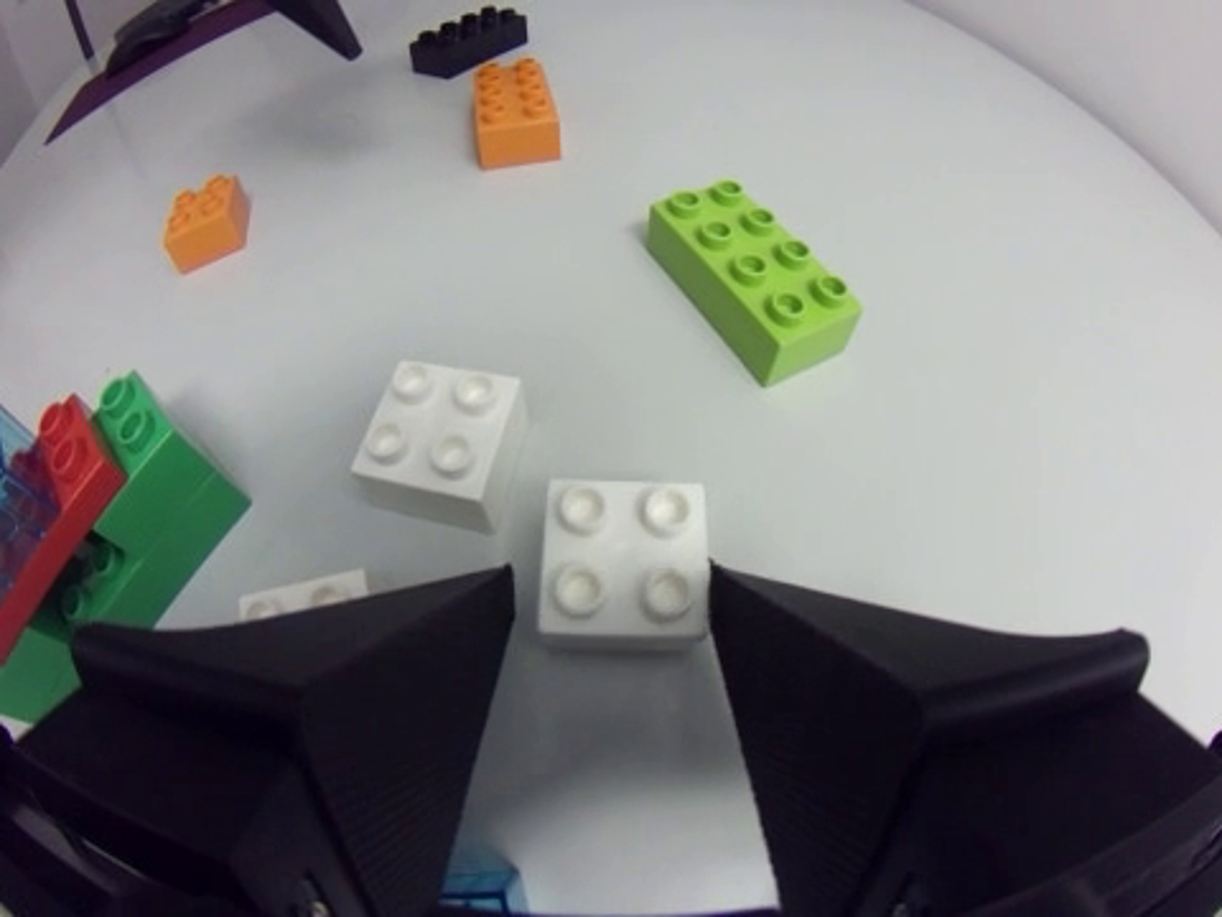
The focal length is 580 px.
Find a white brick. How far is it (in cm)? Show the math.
Pixel: (627, 561)
Edges: (541, 561), (709, 566)
Apparent size = sqrt((709 - 541)^2 + (566 - 561)^2) = 168 px
Real size: about 3.2 cm
Depth = focal length * real size / apparent size = 580 * 3.2 / 168 = 11.0 cm
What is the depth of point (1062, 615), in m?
0.118
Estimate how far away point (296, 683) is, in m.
0.042
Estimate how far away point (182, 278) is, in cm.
17.8
